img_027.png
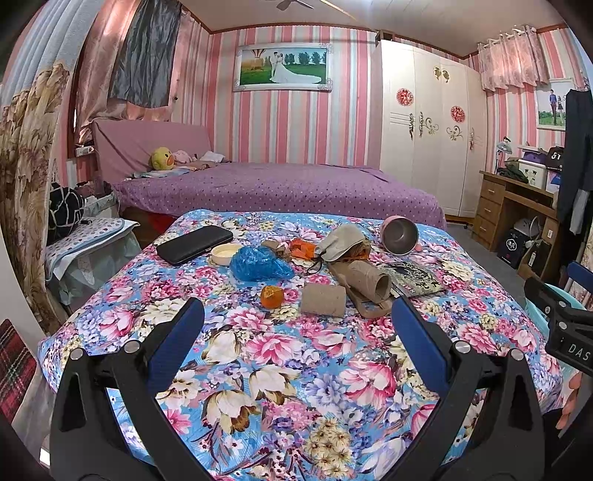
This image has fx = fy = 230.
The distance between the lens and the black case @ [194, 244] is 16.1 inches.
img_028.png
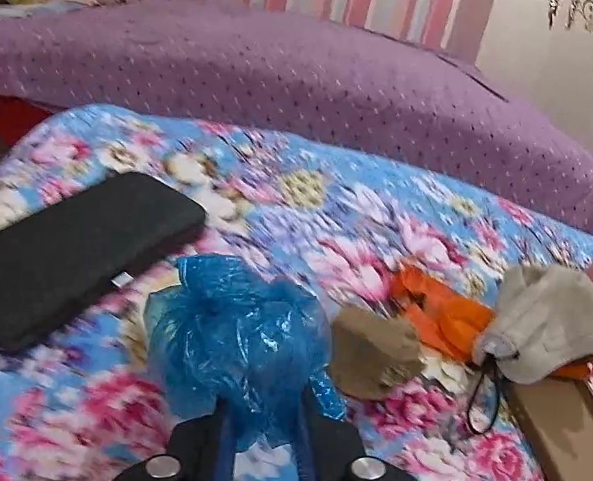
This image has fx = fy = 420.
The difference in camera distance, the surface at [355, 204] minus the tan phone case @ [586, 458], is 5.9 inches.
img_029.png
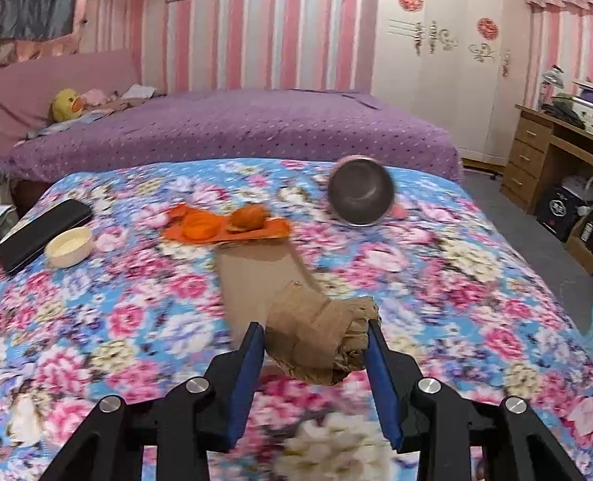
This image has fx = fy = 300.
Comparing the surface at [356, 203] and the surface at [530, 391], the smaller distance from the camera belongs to the surface at [530, 391].
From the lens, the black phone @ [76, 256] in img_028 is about 8.0 inches away.
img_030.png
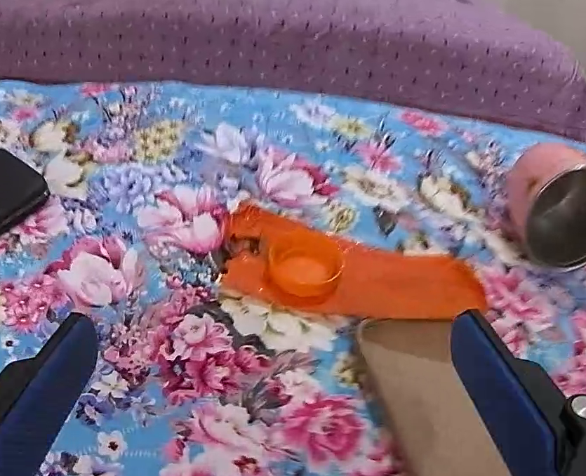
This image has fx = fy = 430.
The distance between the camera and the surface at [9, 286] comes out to 7.8 inches.
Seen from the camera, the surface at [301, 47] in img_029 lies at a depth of 94.9 inches.
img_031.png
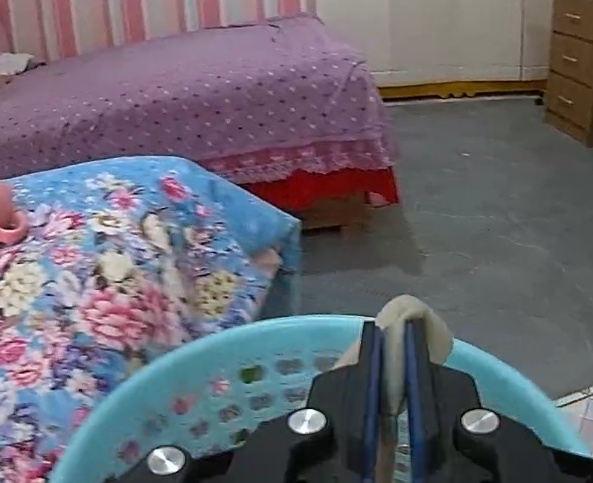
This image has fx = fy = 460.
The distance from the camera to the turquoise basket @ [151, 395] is 9.4 inches.
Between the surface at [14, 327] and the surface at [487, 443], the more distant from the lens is the surface at [14, 327].
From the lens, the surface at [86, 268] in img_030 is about 8.6 inches away.
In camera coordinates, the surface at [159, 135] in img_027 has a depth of 70.6 inches.
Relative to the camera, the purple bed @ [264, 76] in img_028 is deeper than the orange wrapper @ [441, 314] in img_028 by 24.1 inches.
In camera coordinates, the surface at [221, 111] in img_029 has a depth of 44.9 inches.
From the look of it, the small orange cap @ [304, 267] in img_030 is 9.3 inches from the camera.
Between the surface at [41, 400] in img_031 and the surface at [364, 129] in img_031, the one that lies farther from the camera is the surface at [364, 129] in img_031.
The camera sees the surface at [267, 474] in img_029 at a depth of 4.5 inches.
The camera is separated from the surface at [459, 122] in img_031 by 80.9 inches.
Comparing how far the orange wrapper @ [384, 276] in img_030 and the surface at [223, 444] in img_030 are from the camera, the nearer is the surface at [223, 444] in img_030.
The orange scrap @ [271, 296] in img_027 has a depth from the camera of 10.7 inches.
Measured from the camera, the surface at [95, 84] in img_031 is 49.3 inches away.
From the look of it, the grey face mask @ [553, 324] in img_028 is 8.2 inches from the camera.
